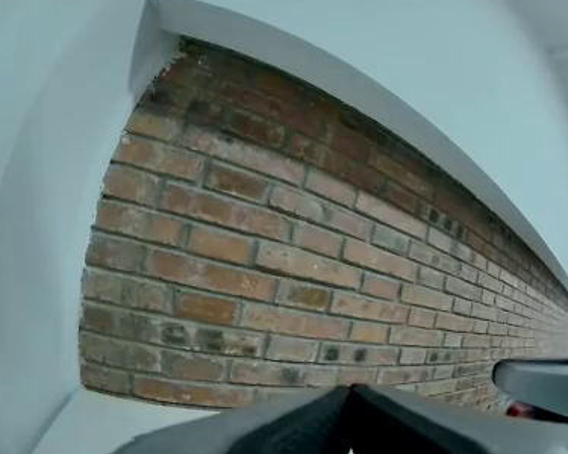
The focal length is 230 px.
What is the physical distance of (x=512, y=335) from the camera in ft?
2.160

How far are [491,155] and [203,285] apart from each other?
0.730 meters

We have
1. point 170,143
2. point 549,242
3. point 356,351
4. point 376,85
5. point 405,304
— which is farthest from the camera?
point 549,242

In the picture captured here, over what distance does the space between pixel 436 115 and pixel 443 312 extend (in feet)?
1.789

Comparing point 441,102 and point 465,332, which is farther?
point 465,332

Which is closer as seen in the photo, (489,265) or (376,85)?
(376,85)

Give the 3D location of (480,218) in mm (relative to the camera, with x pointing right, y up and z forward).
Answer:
(676, 62, 619)

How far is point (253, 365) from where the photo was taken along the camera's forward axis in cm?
40.8

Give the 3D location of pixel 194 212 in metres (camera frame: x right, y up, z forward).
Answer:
(-0.157, 0.028, 0.418)

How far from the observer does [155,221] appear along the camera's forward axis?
401mm

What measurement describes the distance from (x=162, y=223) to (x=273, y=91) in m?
0.329

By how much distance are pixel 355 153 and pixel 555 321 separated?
7.054 ft

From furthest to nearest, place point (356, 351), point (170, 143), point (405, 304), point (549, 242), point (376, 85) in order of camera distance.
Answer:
point (549, 242), point (405, 304), point (356, 351), point (170, 143), point (376, 85)

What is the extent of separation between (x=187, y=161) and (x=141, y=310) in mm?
270

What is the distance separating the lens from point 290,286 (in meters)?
0.442

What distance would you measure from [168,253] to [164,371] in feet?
0.709

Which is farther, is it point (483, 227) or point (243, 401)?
point (483, 227)

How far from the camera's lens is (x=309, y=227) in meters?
0.463

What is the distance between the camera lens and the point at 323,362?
440mm

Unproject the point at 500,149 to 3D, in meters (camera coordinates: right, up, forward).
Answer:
(0.572, 0.257, 0.456)

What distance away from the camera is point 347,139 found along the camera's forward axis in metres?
0.501

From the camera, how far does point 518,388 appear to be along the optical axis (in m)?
0.074

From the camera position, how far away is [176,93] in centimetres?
42.5
